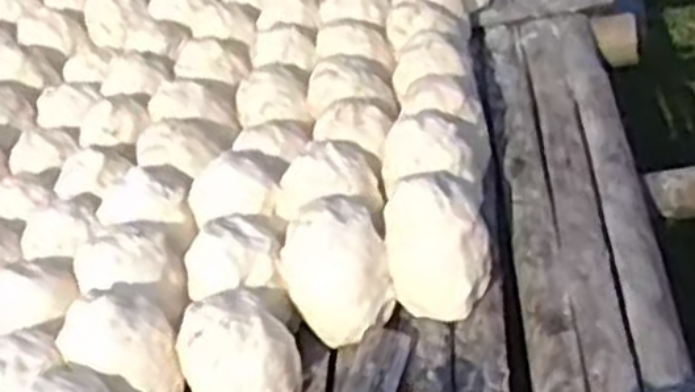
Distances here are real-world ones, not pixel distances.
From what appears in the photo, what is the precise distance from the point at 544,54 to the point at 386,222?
0.347 metres

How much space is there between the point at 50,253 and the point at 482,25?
0.509 meters

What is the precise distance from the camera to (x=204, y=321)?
73.9 centimetres

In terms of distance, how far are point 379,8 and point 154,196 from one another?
0.325 m

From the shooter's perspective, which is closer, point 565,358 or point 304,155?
point 565,358

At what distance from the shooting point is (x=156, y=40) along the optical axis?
1.091 meters

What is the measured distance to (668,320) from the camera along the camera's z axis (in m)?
0.755

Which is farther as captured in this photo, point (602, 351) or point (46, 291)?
point (46, 291)

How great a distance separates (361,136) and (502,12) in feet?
1.079

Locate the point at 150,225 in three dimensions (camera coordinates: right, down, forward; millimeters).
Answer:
(-160, 25, 846)

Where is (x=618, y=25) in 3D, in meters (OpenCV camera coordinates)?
(0.290, -0.182, 1.075)

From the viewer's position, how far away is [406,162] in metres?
0.828

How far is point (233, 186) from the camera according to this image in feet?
2.829

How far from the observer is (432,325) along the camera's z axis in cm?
79.3

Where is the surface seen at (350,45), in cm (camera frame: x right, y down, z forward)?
(0.4, -14.5, 99.3)

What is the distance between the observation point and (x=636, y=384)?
0.703 m

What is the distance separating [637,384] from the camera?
2.309 feet

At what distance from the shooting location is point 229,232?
2.636 ft

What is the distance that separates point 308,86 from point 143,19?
0.238m

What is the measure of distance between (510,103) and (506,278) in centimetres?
22.5
